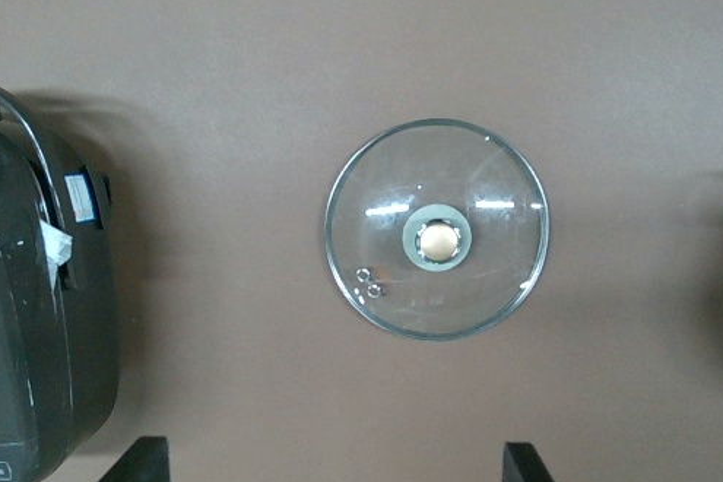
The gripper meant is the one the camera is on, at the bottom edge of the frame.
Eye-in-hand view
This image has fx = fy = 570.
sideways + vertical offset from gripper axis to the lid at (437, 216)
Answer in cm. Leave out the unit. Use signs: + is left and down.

-7.4, -6.9

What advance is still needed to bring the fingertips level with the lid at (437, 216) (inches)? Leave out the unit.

16.1

